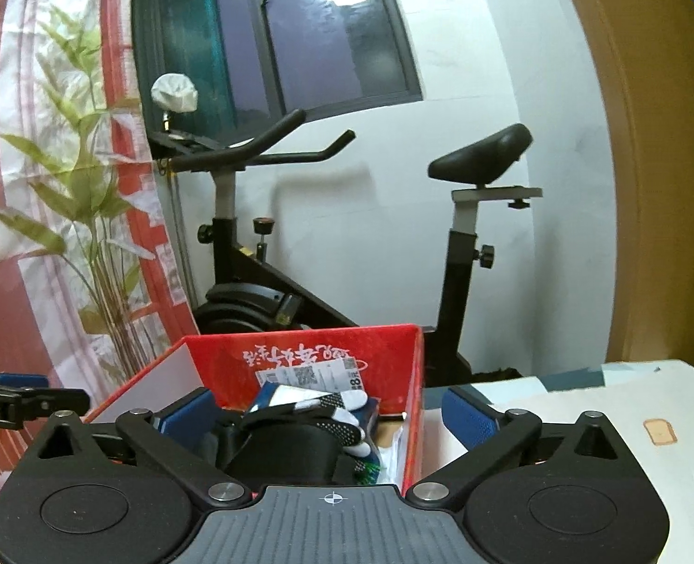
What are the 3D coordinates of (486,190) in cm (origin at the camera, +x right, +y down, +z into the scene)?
(29.3, -19.3, 66.9)

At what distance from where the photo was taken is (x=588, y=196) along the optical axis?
503mm

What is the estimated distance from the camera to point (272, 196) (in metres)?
1.089

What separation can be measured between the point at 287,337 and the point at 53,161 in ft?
1.785

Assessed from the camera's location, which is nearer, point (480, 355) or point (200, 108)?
point (480, 355)

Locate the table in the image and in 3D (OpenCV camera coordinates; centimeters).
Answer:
(601, 401), at (31.4, 13.7, 32.1)

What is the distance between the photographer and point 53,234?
0.438 metres

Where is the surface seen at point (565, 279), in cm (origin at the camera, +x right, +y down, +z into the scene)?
(50.4, -1.4, 68.9)

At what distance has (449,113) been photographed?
34.77 inches

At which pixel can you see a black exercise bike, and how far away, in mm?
[271,285], 860 mm

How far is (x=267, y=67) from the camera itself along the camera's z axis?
1.080 m

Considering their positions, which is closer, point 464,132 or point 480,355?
point 464,132

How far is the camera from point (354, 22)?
3.185 feet

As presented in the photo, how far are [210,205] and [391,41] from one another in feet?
2.790

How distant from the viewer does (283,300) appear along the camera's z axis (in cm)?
84.9

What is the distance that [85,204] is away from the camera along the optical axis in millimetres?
509

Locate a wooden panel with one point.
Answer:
(649, 167)

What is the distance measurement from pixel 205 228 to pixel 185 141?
25.4 cm

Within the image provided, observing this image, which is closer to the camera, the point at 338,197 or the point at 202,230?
the point at 202,230

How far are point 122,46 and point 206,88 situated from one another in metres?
0.697
